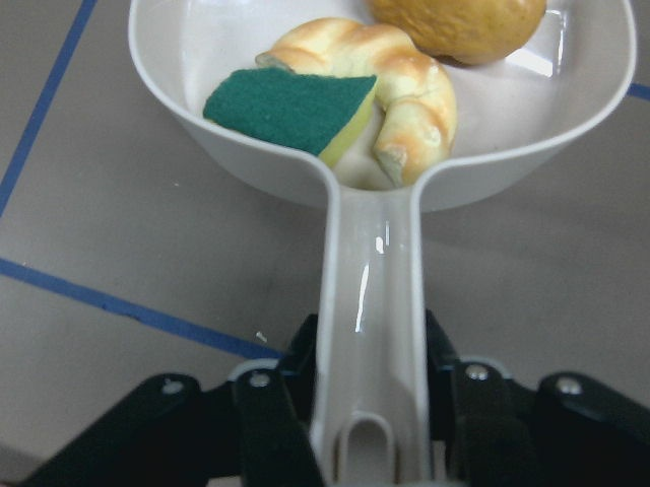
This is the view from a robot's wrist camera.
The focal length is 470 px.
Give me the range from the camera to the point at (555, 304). 0.275 meters
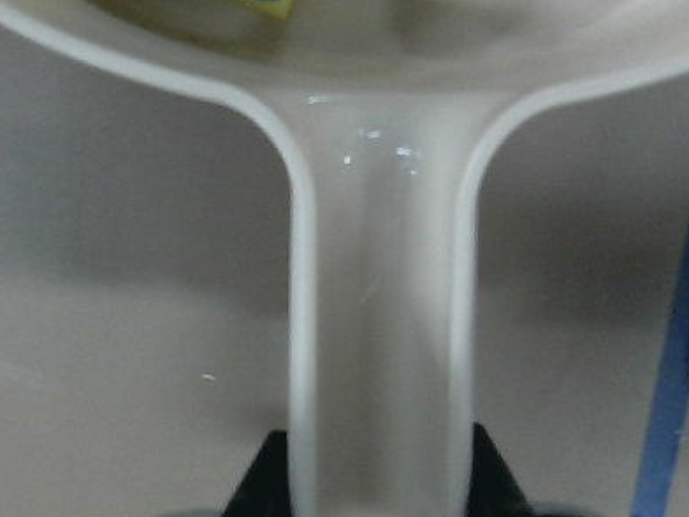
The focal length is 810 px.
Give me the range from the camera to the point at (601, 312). 0.219 meters
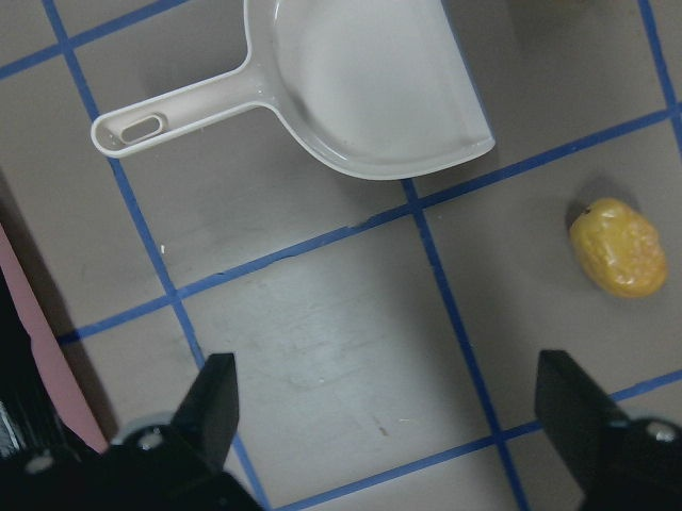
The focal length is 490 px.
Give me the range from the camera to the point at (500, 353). 0.454 meters
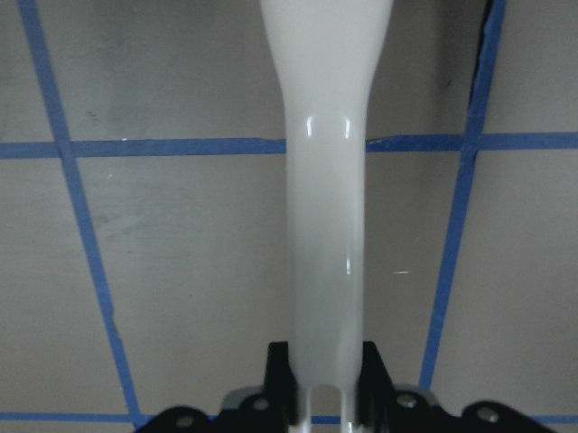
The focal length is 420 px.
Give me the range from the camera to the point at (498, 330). 0.303 meters
